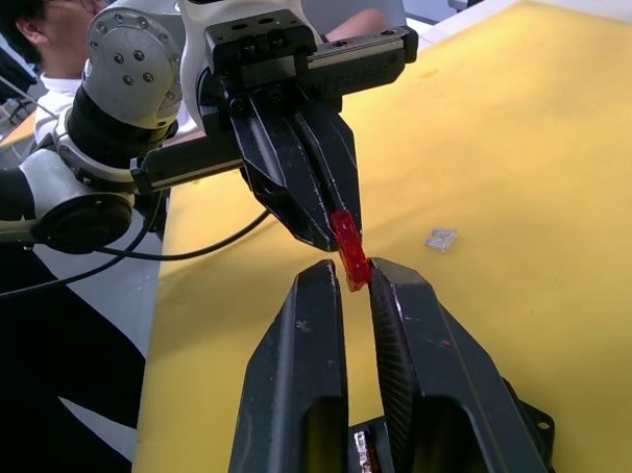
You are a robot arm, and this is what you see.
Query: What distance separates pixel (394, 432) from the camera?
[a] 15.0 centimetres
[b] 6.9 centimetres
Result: [b]
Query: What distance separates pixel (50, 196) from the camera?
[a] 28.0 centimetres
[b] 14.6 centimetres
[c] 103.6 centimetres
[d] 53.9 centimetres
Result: [a]
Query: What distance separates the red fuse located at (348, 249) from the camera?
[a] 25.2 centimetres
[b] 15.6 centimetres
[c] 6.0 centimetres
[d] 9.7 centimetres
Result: [d]
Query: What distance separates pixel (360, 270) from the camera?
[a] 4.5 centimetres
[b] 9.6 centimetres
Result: [b]
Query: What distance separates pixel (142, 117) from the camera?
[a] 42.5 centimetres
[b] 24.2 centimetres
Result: [b]
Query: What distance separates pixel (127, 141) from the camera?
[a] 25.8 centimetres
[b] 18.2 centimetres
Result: [a]
